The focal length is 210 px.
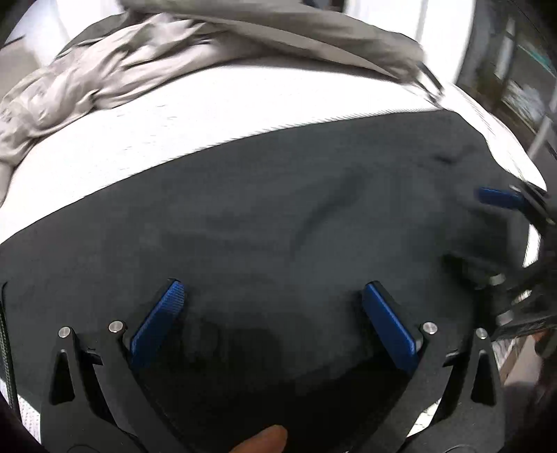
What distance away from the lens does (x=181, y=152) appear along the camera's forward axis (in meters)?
0.231

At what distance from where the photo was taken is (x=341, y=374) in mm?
87

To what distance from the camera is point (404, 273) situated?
0.389ft

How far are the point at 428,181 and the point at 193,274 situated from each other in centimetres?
21.4

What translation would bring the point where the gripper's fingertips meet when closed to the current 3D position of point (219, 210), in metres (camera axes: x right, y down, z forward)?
(-0.037, -0.043, 0.023)

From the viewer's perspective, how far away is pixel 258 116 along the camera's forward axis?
279mm

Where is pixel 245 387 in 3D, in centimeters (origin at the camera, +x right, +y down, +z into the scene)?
(-1.4, 8.5, 8.8)

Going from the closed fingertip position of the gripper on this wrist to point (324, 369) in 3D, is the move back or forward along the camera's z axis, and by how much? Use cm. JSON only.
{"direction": "back", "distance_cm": 4.0}

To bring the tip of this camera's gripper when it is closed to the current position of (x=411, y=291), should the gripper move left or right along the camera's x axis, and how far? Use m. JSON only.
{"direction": "right", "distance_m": 0.088}

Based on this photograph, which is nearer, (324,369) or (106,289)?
(324,369)

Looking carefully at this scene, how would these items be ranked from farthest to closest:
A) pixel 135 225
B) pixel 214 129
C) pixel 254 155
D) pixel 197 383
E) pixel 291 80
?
pixel 291 80 > pixel 214 129 > pixel 254 155 > pixel 135 225 > pixel 197 383

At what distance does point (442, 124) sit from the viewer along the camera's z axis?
0.235 metres

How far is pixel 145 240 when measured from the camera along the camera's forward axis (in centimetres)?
14.1

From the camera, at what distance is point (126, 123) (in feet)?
0.970

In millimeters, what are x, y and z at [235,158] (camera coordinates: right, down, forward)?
(-33, -57, 188)

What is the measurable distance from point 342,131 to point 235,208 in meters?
0.148

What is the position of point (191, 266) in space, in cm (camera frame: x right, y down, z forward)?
(-5.1, 2.8, 12.9)

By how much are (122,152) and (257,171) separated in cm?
21.5

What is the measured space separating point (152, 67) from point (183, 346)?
537mm

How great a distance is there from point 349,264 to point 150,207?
155mm

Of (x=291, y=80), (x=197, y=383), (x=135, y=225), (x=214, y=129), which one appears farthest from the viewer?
(x=291, y=80)

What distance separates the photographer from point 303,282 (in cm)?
12.0

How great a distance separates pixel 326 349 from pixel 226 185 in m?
0.135

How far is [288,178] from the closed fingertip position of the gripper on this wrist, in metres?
0.081

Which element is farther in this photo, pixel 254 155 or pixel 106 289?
pixel 254 155

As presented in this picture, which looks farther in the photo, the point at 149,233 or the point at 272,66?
the point at 272,66

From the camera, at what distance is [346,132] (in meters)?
0.211
